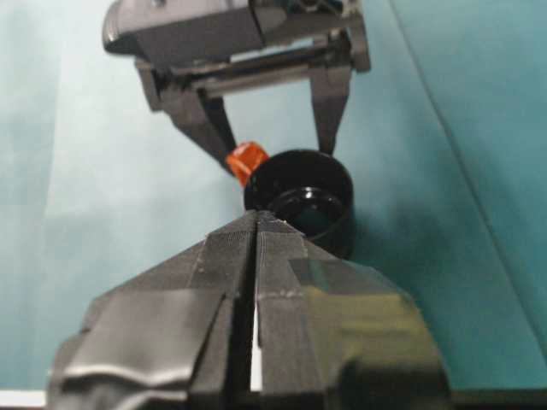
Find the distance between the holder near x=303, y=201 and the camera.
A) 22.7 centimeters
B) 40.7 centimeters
B

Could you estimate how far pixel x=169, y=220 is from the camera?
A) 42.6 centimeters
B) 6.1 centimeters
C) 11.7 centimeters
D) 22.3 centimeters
A

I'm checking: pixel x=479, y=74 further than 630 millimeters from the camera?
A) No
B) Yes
A

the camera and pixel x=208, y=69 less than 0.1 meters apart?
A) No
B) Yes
A

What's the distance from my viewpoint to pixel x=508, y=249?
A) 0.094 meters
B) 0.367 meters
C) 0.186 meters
B

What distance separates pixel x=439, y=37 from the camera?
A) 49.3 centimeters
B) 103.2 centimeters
A

